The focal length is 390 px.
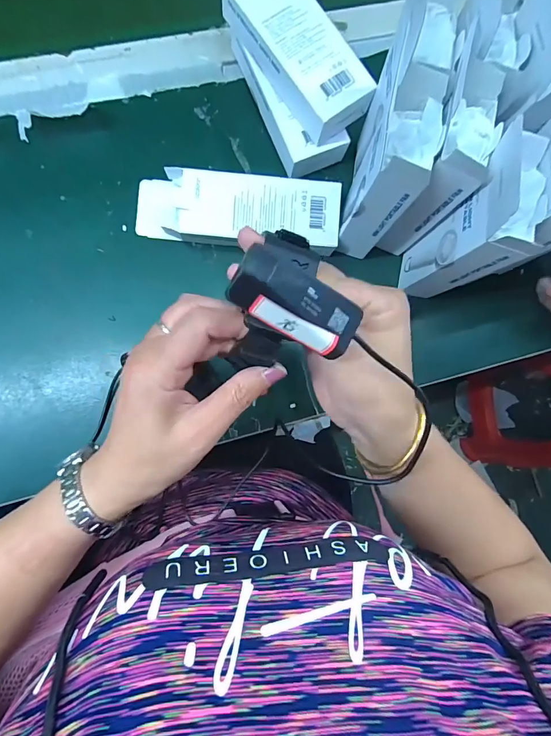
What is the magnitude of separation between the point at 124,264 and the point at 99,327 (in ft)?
0.237

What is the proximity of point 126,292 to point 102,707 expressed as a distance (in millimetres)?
345

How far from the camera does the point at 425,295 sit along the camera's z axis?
432 mm

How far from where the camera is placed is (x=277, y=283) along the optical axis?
7.19 inches

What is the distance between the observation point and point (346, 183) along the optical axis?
1.291 ft

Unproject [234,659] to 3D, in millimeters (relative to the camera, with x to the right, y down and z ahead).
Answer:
(-18, 129, 173)

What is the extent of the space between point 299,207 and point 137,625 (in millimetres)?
366

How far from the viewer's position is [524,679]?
18.1 centimetres

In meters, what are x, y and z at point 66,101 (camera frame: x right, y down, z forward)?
(-0.221, -0.283, 0.410)

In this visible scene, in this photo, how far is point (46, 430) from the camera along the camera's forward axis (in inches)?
15.62

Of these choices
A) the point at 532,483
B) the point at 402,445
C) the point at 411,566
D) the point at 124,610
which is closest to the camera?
the point at 124,610

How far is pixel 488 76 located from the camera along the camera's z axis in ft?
0.903

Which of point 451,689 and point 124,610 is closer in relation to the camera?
point 451,689

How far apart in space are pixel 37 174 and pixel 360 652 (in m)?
0.497

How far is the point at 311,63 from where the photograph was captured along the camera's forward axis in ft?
1.182

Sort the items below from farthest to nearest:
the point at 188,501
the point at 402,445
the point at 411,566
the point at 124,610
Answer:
the point at 188,501 → the point at 402,445 → the point at 411,566 → the point at 124,610

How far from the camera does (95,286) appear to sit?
411mm

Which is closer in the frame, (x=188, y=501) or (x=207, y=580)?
(x=207, y=580)

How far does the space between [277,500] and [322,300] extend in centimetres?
25.8

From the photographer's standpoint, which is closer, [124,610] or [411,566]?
[124,610]

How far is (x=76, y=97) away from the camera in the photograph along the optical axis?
41.0 centimetres

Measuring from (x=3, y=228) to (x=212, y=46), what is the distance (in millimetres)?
303

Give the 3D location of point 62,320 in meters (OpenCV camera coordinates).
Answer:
(-0.222, -0.050, 0.405)
